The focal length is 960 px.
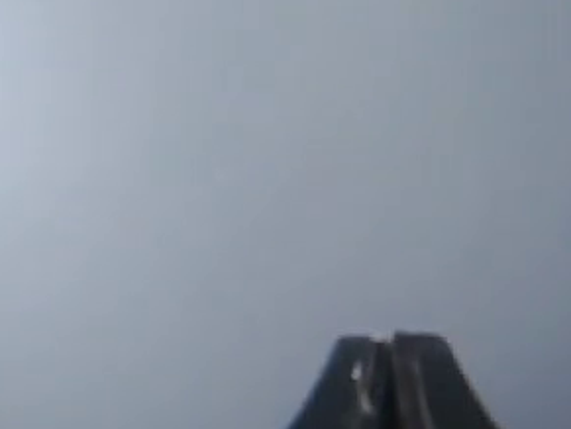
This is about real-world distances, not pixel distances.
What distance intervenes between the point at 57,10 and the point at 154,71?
0.089 meters

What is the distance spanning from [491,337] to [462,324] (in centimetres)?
2.6

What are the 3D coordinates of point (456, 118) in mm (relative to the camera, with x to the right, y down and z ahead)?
(137, -77, 764)

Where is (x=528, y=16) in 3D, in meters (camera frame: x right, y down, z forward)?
(0.194, -0.158, 0.751)

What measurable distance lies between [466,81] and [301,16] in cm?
14.2

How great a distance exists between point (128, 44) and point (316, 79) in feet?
0.498

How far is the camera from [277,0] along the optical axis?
76.9 centimetres

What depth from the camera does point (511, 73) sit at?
0.756 meters

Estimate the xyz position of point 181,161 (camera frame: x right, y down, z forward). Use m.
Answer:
(-0.082, -0.043, 0.787)

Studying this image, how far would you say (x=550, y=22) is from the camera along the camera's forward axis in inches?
29.51

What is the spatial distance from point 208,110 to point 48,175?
0.137 metres

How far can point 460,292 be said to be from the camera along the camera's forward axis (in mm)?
779

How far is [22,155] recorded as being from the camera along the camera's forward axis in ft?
2.618

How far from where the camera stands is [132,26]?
0.781 metres

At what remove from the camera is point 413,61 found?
762 millimetres

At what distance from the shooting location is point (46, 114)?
2.603 feet

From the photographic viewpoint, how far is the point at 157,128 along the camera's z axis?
786 mm

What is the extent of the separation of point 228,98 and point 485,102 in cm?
20.6
